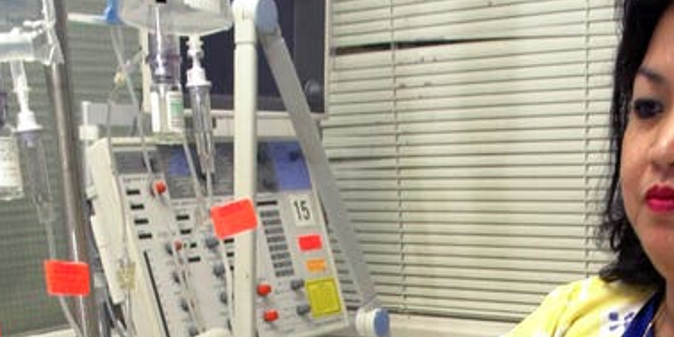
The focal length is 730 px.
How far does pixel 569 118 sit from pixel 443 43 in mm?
472

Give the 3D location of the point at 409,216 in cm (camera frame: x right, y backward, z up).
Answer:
(24, -242, -16)

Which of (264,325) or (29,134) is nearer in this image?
(29,134)

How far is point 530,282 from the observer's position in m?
2.19

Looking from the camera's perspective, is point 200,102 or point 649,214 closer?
point 649,214

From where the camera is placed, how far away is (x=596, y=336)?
3.83ft

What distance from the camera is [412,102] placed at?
2363mm

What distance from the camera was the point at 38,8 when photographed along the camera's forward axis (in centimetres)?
124

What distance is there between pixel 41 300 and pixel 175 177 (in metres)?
0.59

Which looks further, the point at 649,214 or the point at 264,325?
the point at 264,325

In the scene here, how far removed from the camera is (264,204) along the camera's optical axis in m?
2.03

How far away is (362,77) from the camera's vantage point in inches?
97.3

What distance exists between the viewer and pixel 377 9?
2428 mm

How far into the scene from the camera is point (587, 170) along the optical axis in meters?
2.04

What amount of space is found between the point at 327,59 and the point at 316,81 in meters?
0.07

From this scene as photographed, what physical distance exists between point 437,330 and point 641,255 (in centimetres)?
119

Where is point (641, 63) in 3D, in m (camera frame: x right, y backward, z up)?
(0.48, -1.10, 0.17)

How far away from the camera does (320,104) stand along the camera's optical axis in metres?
2.20

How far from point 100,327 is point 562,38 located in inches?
55.8

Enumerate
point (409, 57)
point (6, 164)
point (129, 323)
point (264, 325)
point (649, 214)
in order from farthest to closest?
point (409, 57) → point (264, 325) → point (129, 323) → point (6, 164) → point (649, 214)

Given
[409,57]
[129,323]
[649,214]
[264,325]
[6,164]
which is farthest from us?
[409,57]

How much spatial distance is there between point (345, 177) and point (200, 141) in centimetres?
123

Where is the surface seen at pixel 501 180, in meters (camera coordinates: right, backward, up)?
(0.50, -2.20, -0.04)
